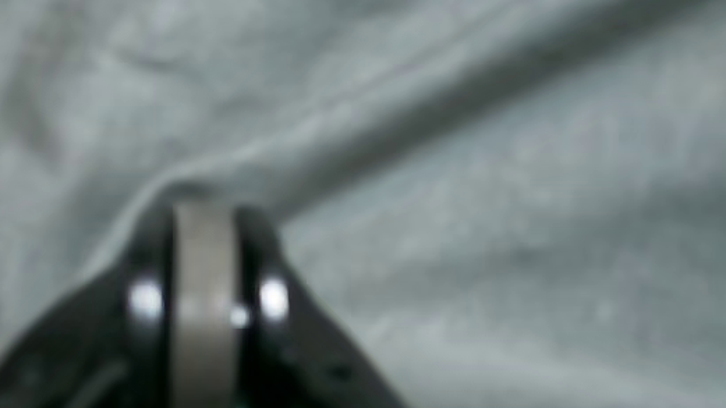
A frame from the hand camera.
The spot at column 172, row 329: more than 2 inches from the lens or not?
yes
Range to the spot at column 199, row 339? A rough figure will do.
4 inches
What's the depth of the spot at column 68, row 347 in this frame? A rough figure will do.
3 inches
I want to know how far the spot at column 92, row 325 is from the camera. A rough figure will do.
4 inches
Would the spot at column 36, row 351 be more than 5.7 inches from the camera in this shot?
no
